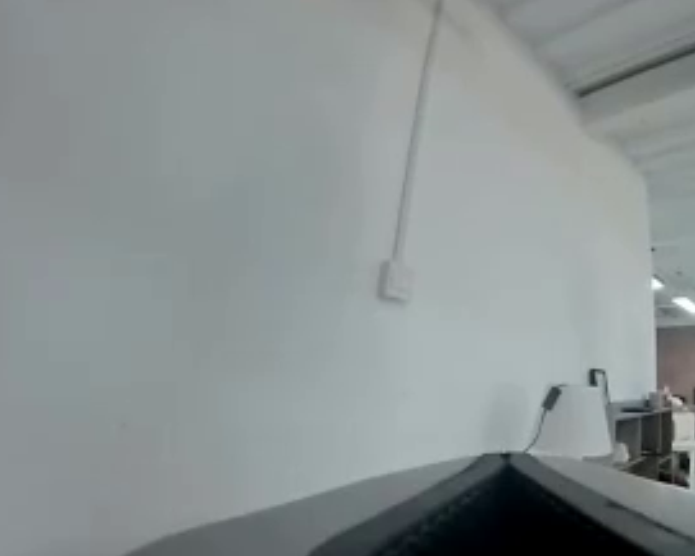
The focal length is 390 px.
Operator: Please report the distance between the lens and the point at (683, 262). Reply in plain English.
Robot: 279.1cm.
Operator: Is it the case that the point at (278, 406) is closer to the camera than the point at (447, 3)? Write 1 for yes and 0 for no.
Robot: 1
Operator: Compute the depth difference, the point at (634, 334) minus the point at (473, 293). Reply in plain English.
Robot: 54.6cm more distance.
